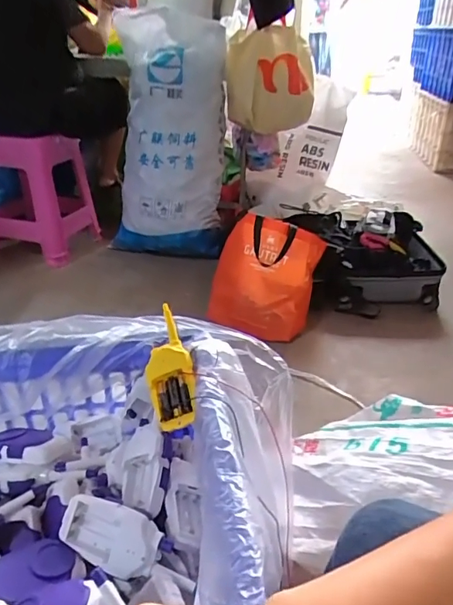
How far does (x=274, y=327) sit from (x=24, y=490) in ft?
2.877

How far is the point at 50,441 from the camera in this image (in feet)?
2.008

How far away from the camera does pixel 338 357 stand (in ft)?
4.290

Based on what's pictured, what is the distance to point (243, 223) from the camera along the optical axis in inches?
53.22

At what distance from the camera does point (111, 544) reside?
19.41 inches

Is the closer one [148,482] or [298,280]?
[148,482]

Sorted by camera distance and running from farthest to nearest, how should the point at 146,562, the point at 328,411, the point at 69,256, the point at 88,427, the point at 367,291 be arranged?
the point at 69,256
the point at 367,291
the point at 328,411
the point at 88,427
the point at 146,562

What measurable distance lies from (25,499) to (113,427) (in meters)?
0.151

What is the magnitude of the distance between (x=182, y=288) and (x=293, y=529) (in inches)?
54.75

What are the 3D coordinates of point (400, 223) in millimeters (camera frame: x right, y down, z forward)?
(639, -292, 1729)

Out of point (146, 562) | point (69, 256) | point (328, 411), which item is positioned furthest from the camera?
point (69, 256)

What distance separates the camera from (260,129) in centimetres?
189.9

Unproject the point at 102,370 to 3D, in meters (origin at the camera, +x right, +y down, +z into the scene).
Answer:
(-0.172, 0.094, 0.649)

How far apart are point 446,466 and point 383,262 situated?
1.062 m

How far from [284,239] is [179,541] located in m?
0.939

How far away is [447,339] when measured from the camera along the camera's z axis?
1461mm

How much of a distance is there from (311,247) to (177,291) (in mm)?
731

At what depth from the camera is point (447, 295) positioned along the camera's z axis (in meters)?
1.608

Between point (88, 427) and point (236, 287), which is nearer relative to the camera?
point (88, 427)

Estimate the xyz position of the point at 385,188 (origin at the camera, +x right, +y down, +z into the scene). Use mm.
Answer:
(855, -613, 2527)

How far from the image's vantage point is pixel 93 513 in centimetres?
51.2

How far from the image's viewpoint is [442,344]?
144.0cm
